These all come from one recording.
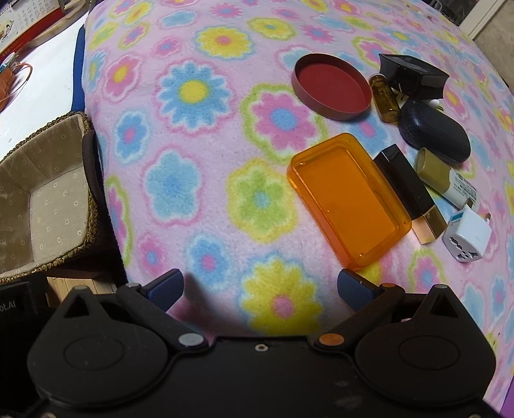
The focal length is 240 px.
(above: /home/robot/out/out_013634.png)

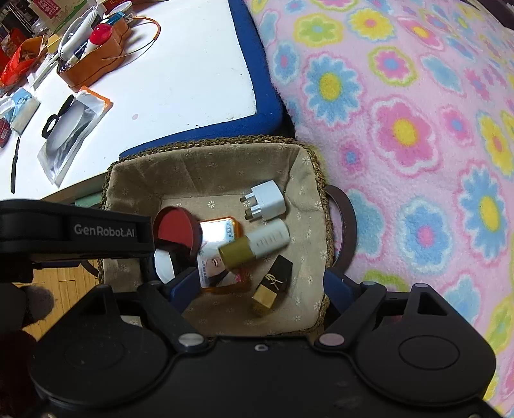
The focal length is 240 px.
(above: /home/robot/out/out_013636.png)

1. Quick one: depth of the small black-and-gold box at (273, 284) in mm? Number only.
244
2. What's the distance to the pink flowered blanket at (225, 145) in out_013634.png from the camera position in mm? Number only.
170
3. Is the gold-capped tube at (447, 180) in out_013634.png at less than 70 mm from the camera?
No
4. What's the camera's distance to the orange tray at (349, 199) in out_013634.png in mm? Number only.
160
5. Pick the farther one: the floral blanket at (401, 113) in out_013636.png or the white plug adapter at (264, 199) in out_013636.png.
white plug adapter
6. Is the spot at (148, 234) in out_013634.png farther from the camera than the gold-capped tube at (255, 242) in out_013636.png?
No
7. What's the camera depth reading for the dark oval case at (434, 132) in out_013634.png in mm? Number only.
168
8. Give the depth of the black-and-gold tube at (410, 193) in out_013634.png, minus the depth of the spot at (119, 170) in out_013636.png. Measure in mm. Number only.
-80
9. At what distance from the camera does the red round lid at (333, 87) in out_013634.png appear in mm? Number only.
193
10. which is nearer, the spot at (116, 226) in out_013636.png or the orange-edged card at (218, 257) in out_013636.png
spot at (116, 226) in out_013636.png
